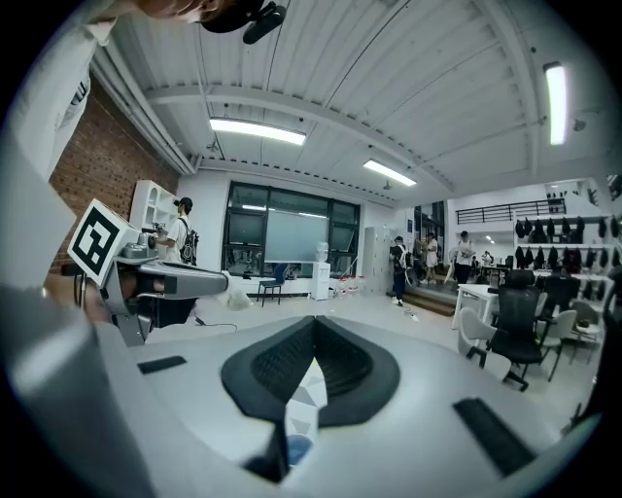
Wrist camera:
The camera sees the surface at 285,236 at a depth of 3560 mm.
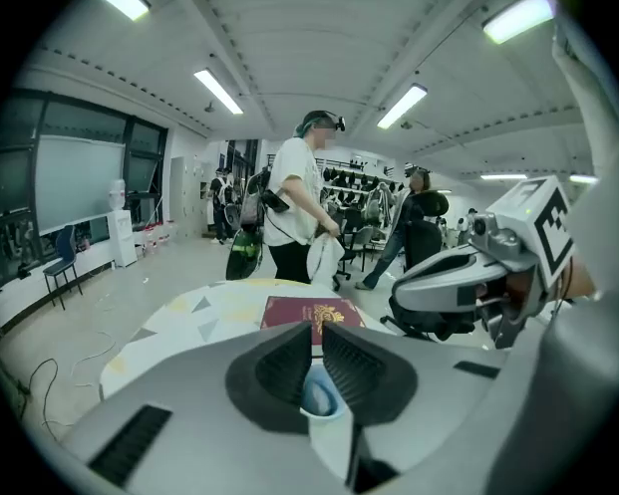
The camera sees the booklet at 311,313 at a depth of 324 mm.
